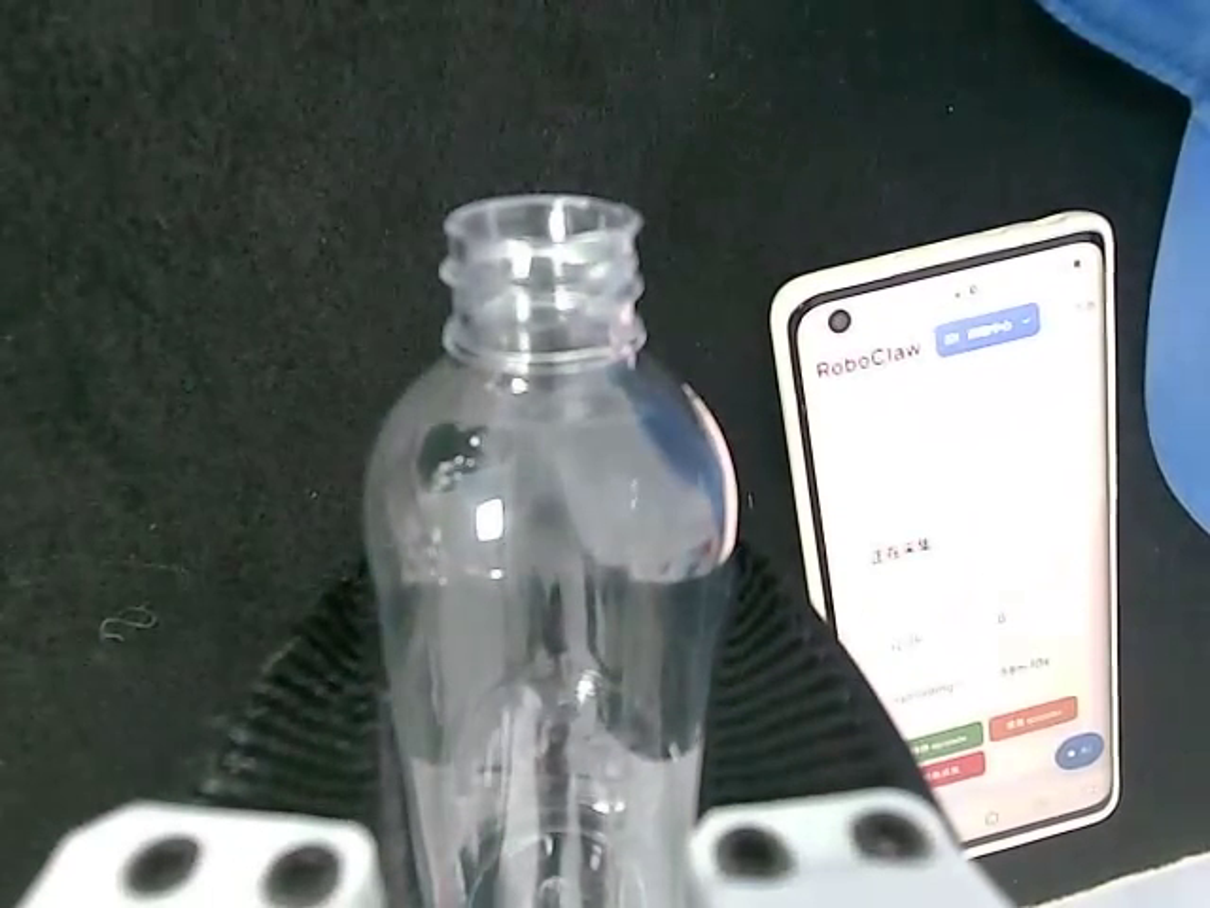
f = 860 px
[INFO] the phone width (metres): 0.077
[INFO] the counter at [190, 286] depth (from camera) (metres): 0.174
[INFO] measured distance the phone at [957, 549] to the counter (metres): 0.181
[INFO] sensor-to-phone distance (metres): 0.206
